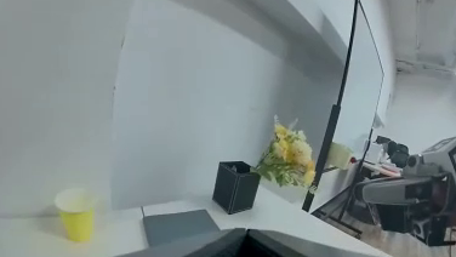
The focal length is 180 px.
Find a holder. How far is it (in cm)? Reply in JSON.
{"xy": [235, 187], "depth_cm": 45.3}
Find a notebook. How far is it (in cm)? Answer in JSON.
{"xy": [178, 226], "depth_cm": 36.3}
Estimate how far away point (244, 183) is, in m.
0.464
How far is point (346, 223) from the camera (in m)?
1.794
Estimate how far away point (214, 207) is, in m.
0.480
